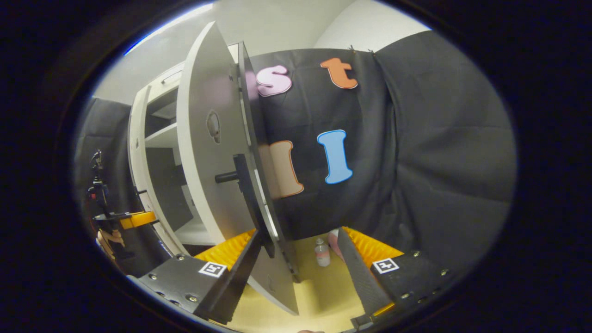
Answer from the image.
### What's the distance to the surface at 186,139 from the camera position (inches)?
Close to 4 inches.

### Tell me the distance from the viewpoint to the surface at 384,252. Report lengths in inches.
I'd say 3 inches.

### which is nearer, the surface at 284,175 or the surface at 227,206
Closer: the surface at 227,206

